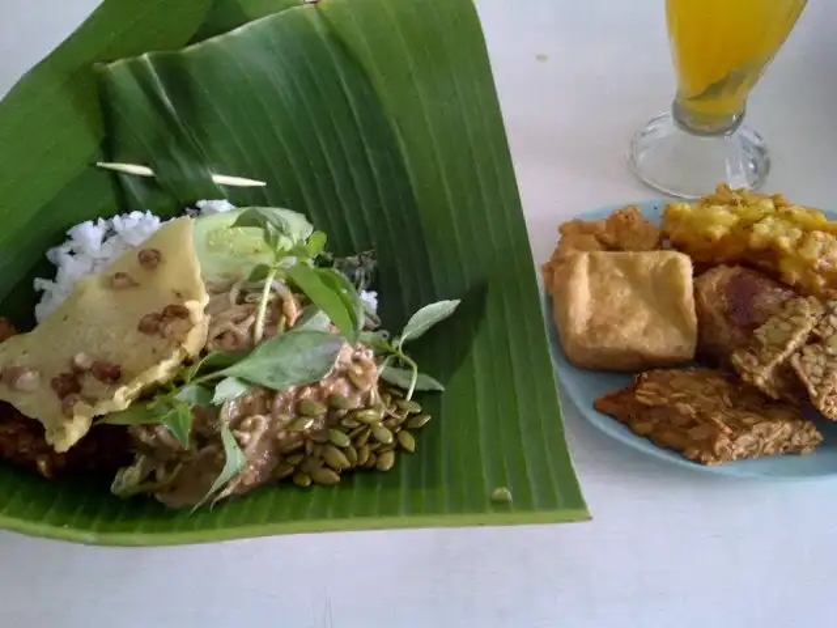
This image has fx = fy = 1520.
**Question:** Can you tell how far the fried tofu cube at pixel x=625, y=309 is from the camera, in millimetres?
**Answer:** about 587 mm

**Question:** camera to the glass base at pixel x=697, y=158 distance pls
Give it in millimetres.
**Answer:** about 697 mm

**Question:** Compute the norm of the vector from the glass base at pixel x=697, y=158 to the bamboo skewer at pixel x=151, y=173. Give it in millimetres.
**Answer:** about 261 mm

**Question:** What's the camera's distance to the fried snack at pixel x=708, y=416, in millimetres?
**Answer:** about 551 mm

**Question:** Say which is nearer to the lens: the point at x=434, y=437 or the point at x=548, y=123.
**Answer:** the point at x=434, y=437

**Question:** Does the point at x=641, y=181 appear closer to the camera than the bamboo skewer at pixel x=151, y=173 in this picture?
**Answer:** no

**Question:** Tell me the distance between the camera and the point at x=708, y=377. Give it in millimetres.
**Answer:** about 574 mm

**Question:** Report the point-to-point distance between the point at x=434, y=437 and the fried tofu cube at pixel x=625, y=309. Give it in millimetres.
**Answer:** about 108 mm

